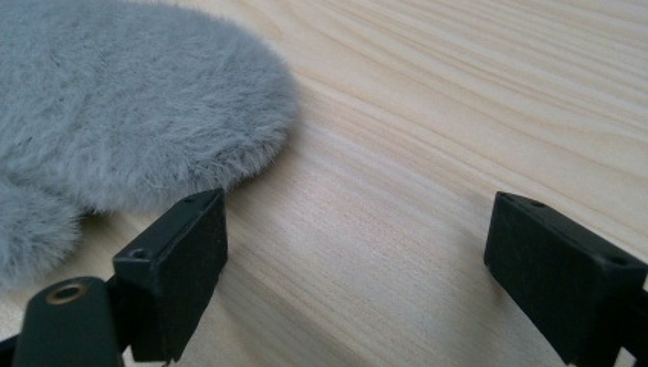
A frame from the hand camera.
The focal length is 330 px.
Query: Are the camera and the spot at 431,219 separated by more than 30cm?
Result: No
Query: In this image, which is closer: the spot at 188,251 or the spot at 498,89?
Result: The spot at 188,251
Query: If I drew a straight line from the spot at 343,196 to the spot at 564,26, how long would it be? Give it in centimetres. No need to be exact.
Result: Approximately 14cm
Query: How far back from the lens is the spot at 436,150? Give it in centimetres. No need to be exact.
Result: Approximately 12cm
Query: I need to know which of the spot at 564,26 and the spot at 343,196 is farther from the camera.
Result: The spot at 564,26
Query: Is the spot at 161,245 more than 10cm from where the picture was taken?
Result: No
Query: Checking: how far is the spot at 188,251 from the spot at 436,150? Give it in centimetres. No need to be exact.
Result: Approximately 9cm
